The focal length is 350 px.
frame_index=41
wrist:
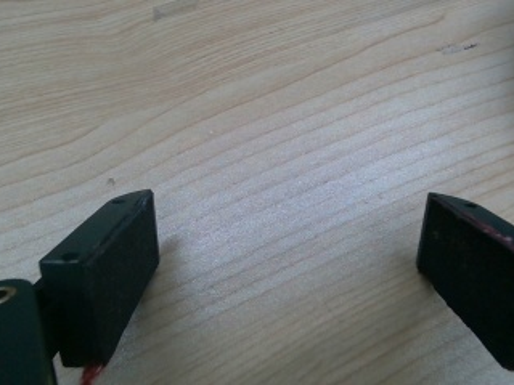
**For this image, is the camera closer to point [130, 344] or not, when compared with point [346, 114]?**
Yes

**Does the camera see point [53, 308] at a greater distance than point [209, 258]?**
No

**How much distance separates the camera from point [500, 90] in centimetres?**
13.8

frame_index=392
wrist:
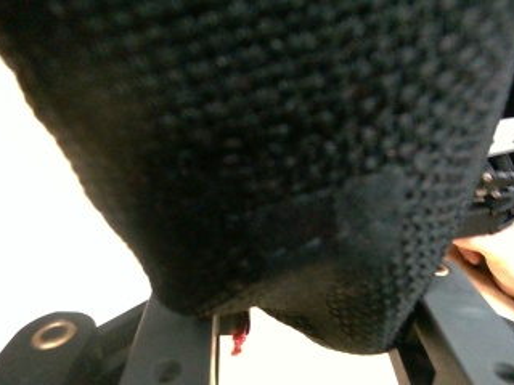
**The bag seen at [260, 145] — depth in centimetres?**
4.2

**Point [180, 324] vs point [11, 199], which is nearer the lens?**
point [180, 324]

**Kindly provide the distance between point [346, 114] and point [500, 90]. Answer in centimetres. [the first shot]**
6.4

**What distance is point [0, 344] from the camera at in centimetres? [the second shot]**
21.4

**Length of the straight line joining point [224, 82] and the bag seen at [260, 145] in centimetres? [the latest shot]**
0.8

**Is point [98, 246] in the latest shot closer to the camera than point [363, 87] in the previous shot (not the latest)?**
No

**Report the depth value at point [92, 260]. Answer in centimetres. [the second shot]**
26.5

